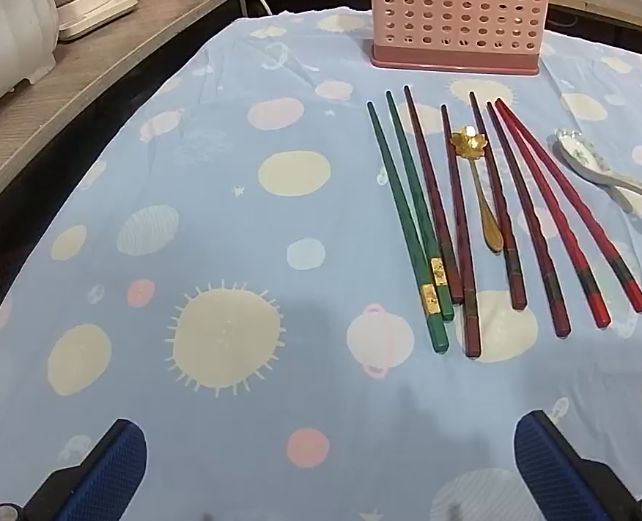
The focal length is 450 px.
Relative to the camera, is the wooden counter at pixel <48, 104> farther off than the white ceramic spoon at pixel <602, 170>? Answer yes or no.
yes

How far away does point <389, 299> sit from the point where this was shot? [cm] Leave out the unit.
24.8

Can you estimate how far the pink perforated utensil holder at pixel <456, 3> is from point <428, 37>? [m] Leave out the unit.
0.049

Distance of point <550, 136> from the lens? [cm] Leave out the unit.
34.2

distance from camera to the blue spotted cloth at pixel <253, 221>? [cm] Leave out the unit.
29.7

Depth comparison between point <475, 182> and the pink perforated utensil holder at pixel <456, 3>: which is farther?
pink perforated utensil holder at pixel <456, 3>

